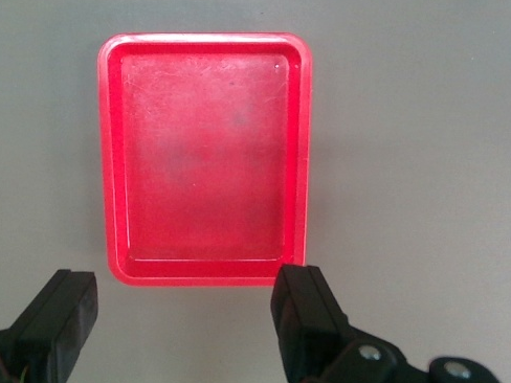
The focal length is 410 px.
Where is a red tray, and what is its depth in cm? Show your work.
Position in the image: (205, 111)
Edges: (204, 34), (204, 285)
Span in pixels = 285 - 34 = 251 px
Real span ~ 33.0 cm
Distance from the camera = focal length * real span / span in pixels = 410 * 33.0 / 251 = 53.9 cm
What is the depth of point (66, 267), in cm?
58.0
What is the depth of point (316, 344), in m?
0.150
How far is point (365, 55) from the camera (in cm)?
52.3
